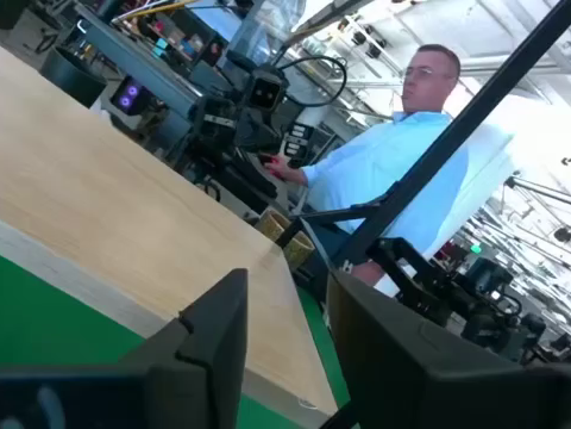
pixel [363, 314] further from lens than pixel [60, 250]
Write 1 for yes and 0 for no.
0
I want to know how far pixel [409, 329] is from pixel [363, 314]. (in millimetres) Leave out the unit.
11
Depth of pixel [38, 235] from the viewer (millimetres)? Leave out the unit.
138
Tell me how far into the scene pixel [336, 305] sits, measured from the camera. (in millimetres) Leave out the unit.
97
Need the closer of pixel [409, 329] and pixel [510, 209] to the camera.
pixel [409, 329]
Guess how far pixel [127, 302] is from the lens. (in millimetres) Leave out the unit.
150
